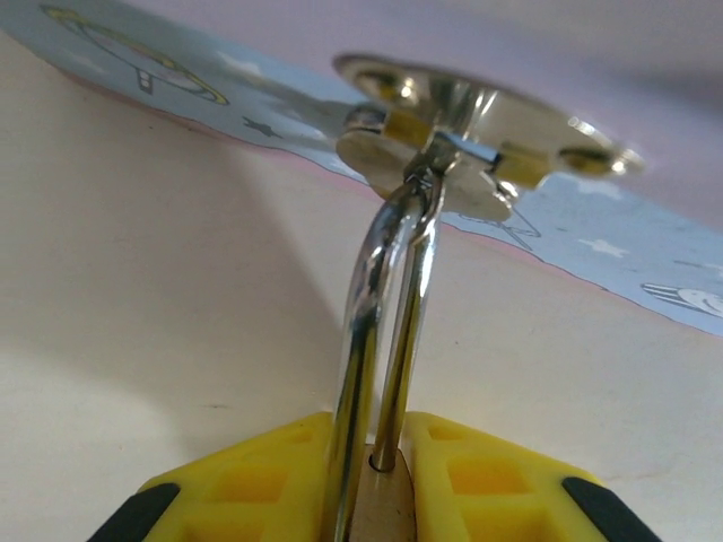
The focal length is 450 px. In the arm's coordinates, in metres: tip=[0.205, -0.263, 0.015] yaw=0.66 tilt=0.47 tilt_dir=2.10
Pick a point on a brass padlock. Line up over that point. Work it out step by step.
Brass padlock: pixel (364, 317)
Going straight down, the gripper lands at: (369, 435)
Error right in the image ≈ -0.002 m
Error up in the image ≈ 0.028 m
Image right, in the arm's axes = (cos(yaw), sin(yaw)) = (cos(0.66), sin(0.66)) = (0.790, 0.613)
Image up, in the arm's axes = (-sin(yaw), cos(yaw)) = (-0.613, 0.790)
Move = error right × image right + error up × image up = -0.002 × (0.790, 0.613) + 0.028 × (-0.613, 0.790) = (-0.019, 0.021) m
Target = tip + move = (0.205, -0.263) + (-0.019, 0.021) = (0.186, -0.242) m
Length of the move = √((-0.019)² + 0.021²) = 0.028 m
Lined up before moving (within 0.02 m)? 0.028 ≥ 0.02, so no
